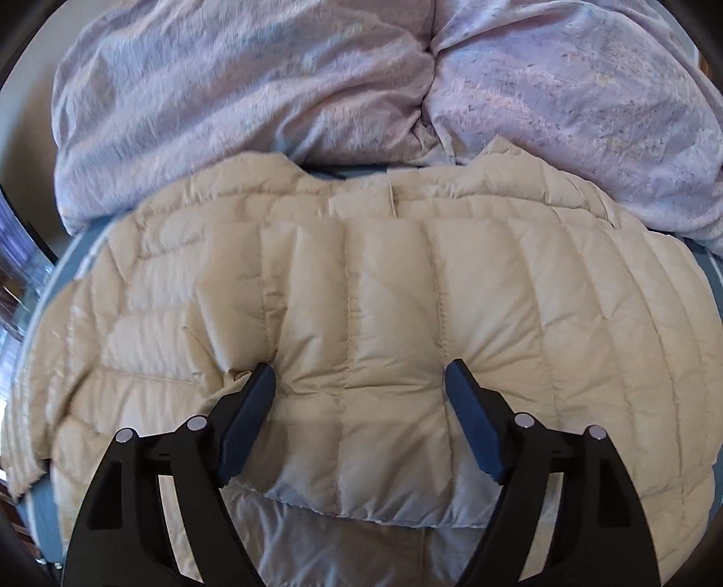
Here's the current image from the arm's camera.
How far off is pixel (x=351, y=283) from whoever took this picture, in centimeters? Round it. Around 13 cm
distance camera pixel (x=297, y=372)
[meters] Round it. Around 0.11 m
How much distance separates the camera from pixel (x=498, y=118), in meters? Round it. Around 0.18 m
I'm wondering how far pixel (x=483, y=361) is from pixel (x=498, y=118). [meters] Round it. Around 0.20 m
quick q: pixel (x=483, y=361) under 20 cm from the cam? Yes
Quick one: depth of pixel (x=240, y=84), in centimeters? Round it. Around 19 cm
